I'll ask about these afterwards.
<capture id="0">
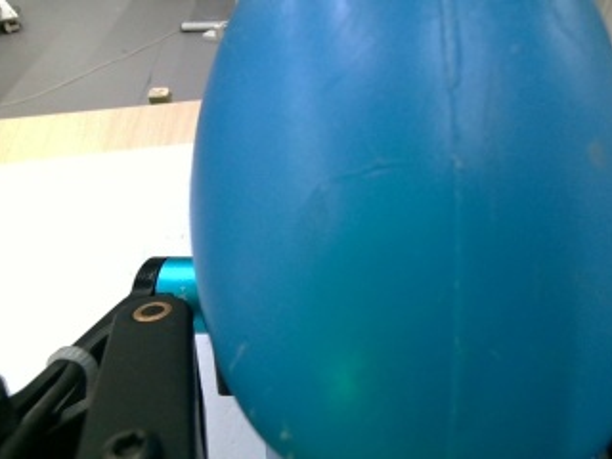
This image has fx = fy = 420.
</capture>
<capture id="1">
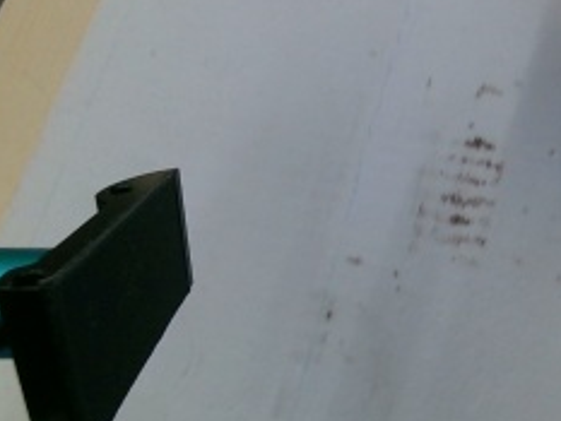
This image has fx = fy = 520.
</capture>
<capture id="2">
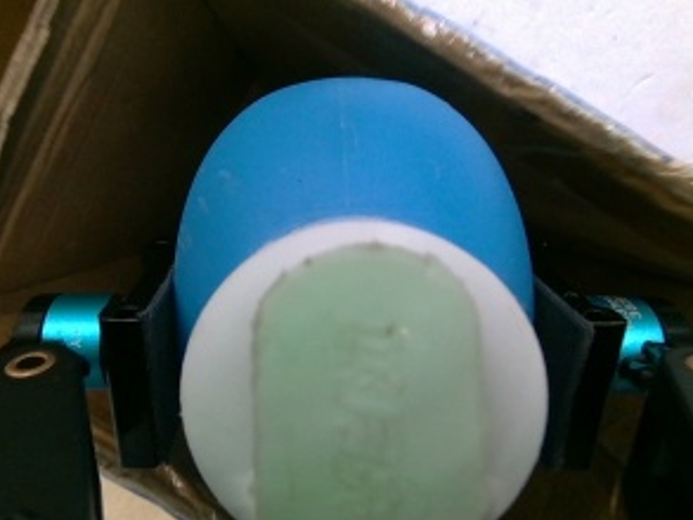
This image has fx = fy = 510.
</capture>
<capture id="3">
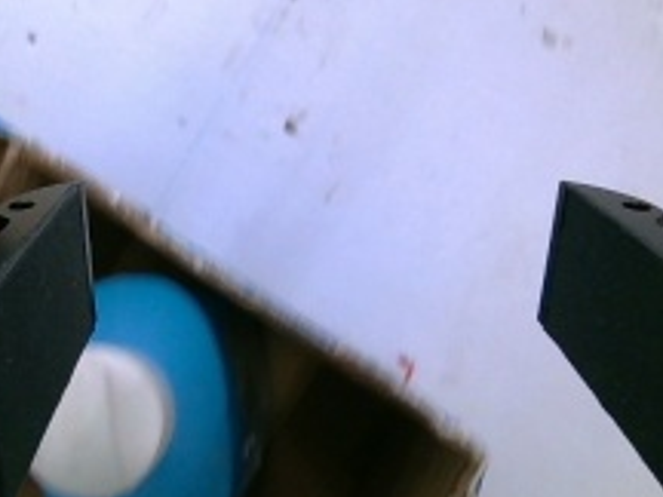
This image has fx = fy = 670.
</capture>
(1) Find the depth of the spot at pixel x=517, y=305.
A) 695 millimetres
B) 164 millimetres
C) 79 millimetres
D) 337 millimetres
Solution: D
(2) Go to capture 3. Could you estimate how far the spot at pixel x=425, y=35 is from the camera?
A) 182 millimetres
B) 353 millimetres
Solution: B
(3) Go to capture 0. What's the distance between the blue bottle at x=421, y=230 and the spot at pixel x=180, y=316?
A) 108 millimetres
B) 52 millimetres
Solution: B
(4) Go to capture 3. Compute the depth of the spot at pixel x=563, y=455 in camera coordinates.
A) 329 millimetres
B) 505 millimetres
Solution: A
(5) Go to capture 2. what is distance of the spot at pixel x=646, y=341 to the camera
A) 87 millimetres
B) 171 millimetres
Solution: A
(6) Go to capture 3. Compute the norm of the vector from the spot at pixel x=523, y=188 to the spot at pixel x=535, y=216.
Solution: 15 millimetres
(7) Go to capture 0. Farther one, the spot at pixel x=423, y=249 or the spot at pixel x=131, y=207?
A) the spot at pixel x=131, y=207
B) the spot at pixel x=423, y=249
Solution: A
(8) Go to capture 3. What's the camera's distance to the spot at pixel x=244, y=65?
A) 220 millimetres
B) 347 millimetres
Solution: B
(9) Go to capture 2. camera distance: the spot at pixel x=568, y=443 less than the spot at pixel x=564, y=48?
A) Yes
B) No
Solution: A
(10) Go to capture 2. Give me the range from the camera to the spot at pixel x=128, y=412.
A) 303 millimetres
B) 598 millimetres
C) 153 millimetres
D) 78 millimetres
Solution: D
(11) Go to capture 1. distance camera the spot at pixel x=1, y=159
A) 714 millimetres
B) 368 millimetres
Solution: B
